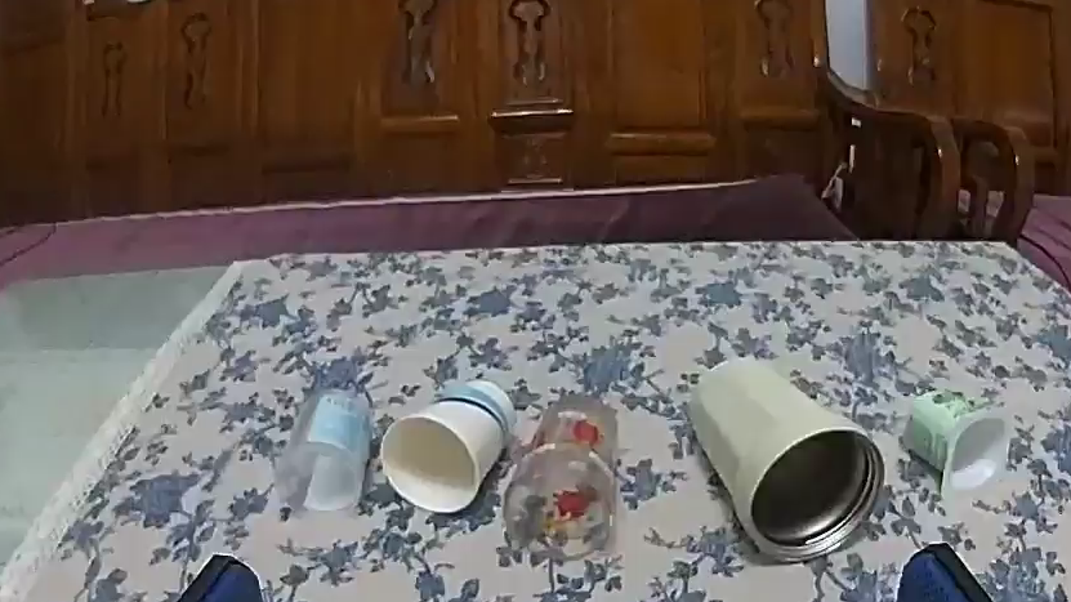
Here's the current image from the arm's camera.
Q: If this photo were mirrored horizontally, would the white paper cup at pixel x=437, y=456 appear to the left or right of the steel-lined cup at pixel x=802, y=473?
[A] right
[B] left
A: A
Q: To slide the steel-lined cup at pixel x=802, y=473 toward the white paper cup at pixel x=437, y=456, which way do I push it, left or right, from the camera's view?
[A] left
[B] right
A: A
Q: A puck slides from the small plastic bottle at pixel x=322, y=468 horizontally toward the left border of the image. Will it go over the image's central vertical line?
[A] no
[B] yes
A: A
